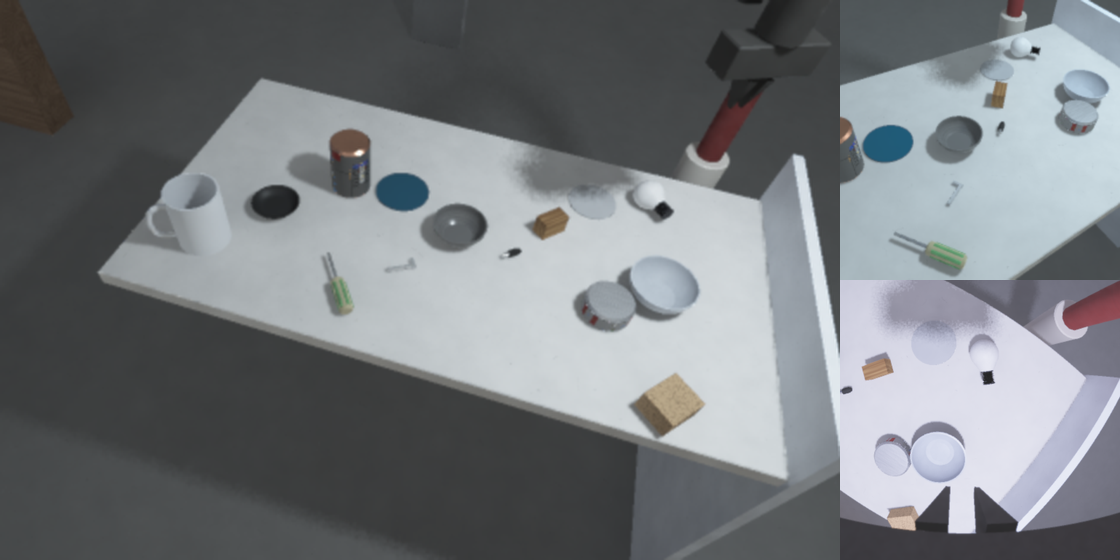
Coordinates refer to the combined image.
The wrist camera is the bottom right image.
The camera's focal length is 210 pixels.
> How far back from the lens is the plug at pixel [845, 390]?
The depth is 38.2cm.
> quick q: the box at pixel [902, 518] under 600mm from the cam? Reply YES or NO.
YES.
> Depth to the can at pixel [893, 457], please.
40.6cm from the camera.
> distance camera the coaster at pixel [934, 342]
It's about 38.8cm away.
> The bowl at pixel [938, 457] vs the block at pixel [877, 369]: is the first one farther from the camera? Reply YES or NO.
YES.
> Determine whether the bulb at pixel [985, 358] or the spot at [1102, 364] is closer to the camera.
The bulb at pixel [985, 358], I think.
